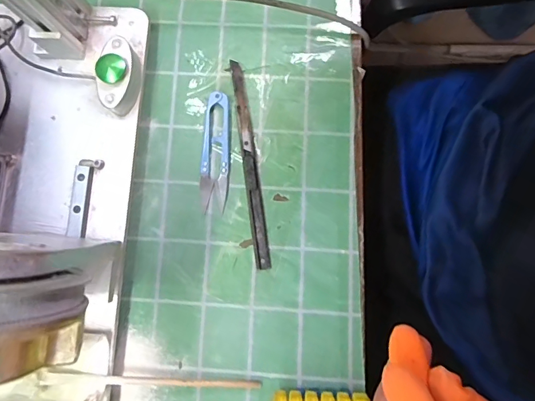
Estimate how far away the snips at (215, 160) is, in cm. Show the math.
Opposite edges: (215, 90), (207, 212)
Physical size ≈ 10.2 cm
Size in the image = √((215 − 207)² + (212 − 90)²) = 122 px
Focal length ≈ 420 px
Distance = focal length × physical size / size in the image = 420 × 10.2 / 122 = 35.1 cm
